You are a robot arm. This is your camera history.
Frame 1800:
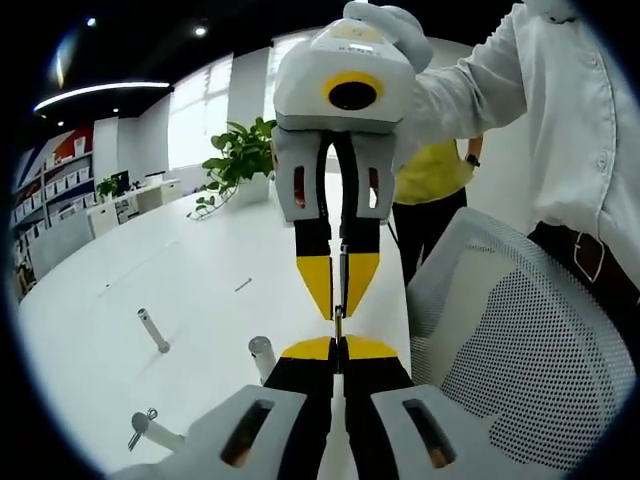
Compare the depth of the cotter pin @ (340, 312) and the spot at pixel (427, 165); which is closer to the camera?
the cotter pin @ (340, 312)
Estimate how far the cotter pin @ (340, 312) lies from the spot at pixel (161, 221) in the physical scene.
85.5 cm
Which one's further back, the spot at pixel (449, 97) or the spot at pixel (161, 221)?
the spot at pixel (161, 221)
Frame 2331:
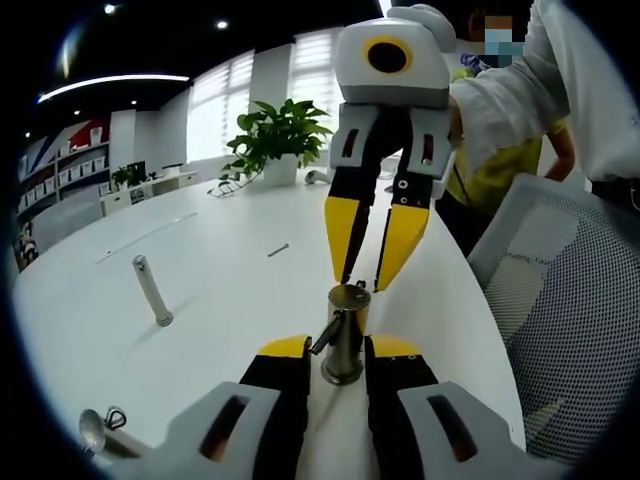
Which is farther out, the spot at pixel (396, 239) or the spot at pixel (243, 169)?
the spot at pixel (243, 169)
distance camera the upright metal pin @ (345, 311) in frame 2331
9.4 cm
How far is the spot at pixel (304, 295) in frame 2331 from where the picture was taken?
19.2 cm
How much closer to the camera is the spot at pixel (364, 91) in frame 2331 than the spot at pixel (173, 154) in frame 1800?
264.2 cm
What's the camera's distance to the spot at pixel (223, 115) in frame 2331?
254.5 cm
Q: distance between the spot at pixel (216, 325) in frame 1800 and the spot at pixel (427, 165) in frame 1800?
78.5 cm
